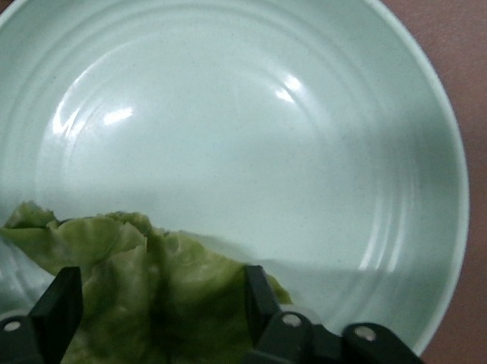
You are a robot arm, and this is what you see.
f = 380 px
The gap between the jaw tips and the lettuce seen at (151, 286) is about 19 mm.
